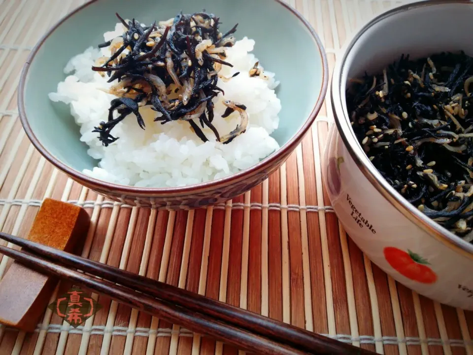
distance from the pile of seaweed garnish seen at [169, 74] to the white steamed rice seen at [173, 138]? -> 25 millimeters
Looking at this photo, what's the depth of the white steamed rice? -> 177 millimeters
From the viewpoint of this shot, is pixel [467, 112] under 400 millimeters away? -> yes
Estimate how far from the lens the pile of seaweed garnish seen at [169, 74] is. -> 179 millimeters
